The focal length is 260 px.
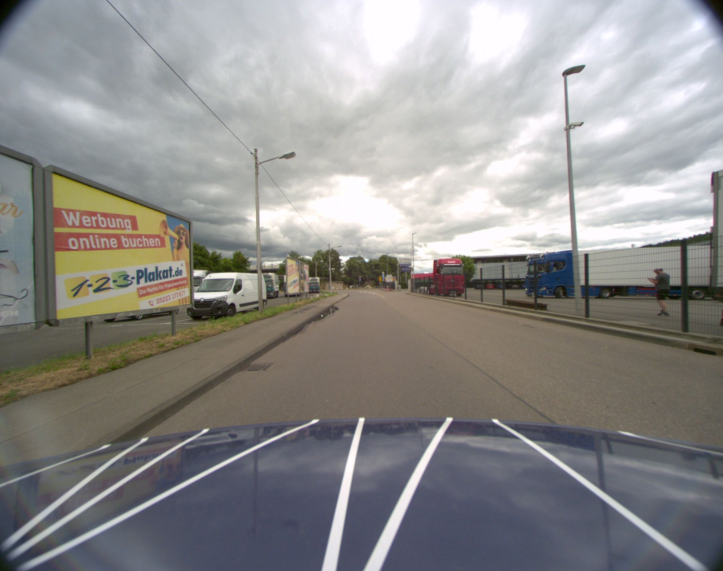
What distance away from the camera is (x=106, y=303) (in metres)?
5.47

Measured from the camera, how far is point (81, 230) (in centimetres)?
498

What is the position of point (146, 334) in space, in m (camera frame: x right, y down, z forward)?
(-8.06, 1.85, 9.79)

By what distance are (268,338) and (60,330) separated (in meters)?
4.37

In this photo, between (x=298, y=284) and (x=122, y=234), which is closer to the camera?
(x=122, y=234)

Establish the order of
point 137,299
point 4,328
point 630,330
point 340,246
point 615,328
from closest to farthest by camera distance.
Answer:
point 4,328 → point 137,299 → point 630,330 → point 615,328 → point 340,246

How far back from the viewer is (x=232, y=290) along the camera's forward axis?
43.9ft

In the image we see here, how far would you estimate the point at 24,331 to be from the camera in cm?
412

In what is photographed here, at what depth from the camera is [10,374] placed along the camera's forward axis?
541cm

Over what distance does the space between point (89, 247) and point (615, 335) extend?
1241cm

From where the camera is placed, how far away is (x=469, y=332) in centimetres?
874

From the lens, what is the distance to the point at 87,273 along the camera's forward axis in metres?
5.08

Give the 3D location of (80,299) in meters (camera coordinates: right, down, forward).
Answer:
(-5.35, 0.28, 4.97)

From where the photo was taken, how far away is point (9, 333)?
12.9 feet

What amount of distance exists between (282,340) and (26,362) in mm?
5924

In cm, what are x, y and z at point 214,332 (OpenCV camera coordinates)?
(-494, 158, 873)

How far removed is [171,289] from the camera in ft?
24.1

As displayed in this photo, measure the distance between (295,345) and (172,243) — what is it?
453 centimetres

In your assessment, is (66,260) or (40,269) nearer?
(40,269)

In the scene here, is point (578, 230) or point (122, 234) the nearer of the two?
point (122, 234)

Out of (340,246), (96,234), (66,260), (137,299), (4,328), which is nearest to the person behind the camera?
(4,328)

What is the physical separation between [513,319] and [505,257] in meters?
79.3

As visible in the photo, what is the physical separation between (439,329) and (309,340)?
14.9ft
